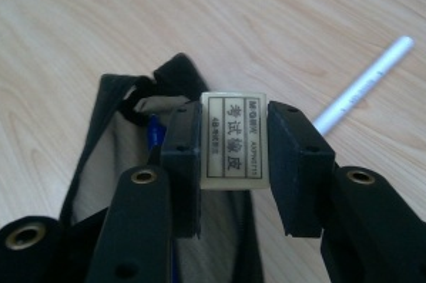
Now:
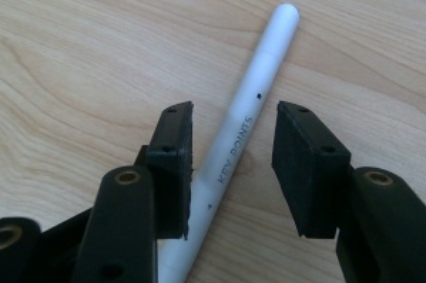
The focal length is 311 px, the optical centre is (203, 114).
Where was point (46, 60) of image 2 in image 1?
[265, 31]
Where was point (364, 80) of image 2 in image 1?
out of view
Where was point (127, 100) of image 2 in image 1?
[305, 60]
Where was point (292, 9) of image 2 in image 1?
[410, 39]
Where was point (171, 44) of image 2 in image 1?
[335, 41]
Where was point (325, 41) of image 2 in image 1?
[423, 63]
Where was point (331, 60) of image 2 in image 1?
[424, 72]
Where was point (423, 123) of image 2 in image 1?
out of view
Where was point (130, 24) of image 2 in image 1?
[314, 26]
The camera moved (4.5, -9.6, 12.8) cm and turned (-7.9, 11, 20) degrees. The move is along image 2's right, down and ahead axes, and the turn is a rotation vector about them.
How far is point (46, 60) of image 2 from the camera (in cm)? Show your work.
Same point in image 1: (265, 31)
Lens distortion: small
With the camera's turn undone = (265, 31) rotated by (7.9, -11, -20) degrees = (166, -22)
Parallax in x = 166 - 46 = 120 px
Pixels from centre = 166 - 203 = -37 px
Depth = (focal length * move right - pixels from centre * move ahead) / parallax = (311 * 4.5 - (-37) * 12.8) / 120 = (1399.5 - (-473.6)) / 120 = 1873.1 / 120 = 15.6 cm
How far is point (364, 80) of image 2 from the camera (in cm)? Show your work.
Same point in image 1: out of view, so can't triangulate
Depth by eye: about 13.5 cm
